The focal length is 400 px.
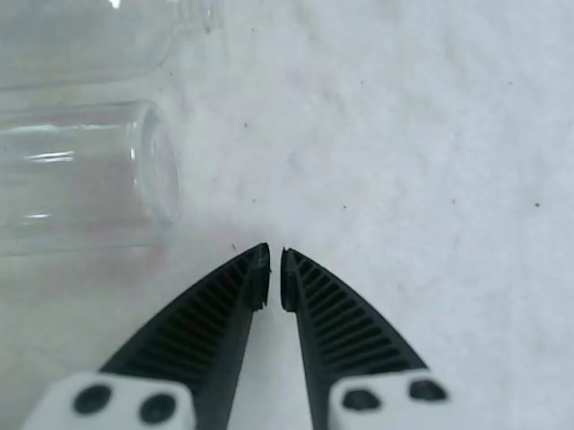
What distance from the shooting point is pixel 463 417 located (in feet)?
0.23

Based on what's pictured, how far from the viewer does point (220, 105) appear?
0.504ft

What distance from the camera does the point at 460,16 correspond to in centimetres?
15.8

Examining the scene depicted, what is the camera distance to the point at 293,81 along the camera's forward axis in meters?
0.16

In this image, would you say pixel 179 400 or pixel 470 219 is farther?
pixel 470 219

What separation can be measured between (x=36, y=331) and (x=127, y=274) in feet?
0.12

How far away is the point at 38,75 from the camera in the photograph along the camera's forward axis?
149mm

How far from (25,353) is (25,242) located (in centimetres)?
4.0

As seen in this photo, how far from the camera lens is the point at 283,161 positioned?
0.502ft

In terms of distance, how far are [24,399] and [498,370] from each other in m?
0.17

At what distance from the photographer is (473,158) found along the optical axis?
0.515 feet

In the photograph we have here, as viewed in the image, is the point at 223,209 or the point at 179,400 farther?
the point at 223,209

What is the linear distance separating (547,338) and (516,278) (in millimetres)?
26

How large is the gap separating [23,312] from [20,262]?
1.8cm

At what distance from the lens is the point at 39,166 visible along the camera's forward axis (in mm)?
144

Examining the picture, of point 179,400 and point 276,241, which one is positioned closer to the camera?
point 179,400

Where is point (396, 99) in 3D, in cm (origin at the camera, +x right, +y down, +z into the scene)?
(4.0, -4.5, 15.7)

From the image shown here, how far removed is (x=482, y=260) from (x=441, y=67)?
0.08 metres

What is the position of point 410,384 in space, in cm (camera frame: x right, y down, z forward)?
(2.2, 3.2, 7.8)

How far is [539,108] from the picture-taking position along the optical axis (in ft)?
0.53

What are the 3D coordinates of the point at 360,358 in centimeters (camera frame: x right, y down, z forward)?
(1.5, 3.2, 9.0)
